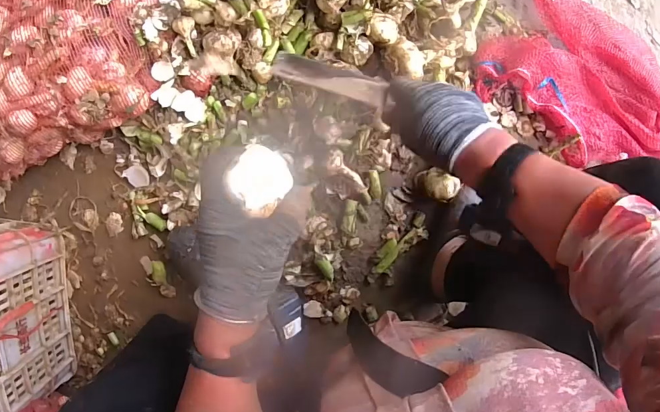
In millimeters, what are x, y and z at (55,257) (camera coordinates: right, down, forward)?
(-525, 96, 653)

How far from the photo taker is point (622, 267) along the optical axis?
0.24 metres

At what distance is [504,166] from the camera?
0.33m

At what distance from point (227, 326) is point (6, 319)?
46.6cm

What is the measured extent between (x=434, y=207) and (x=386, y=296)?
0.18m

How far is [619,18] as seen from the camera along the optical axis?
25.12 inches

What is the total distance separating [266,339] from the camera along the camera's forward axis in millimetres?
337

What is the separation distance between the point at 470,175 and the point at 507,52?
37.3 centimetres

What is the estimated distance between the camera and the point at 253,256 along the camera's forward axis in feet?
0.98

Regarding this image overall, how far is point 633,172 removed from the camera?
326 mm

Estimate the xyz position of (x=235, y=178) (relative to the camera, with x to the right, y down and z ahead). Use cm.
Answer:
(-6.8, -2.0, 29.1)

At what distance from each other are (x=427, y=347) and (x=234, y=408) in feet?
0.55

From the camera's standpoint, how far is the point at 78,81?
0.51 metres

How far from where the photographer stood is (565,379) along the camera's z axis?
206mm

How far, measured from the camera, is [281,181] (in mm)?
308

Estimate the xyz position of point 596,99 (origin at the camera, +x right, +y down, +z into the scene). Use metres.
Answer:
(0.509, -0.206, 0.639)
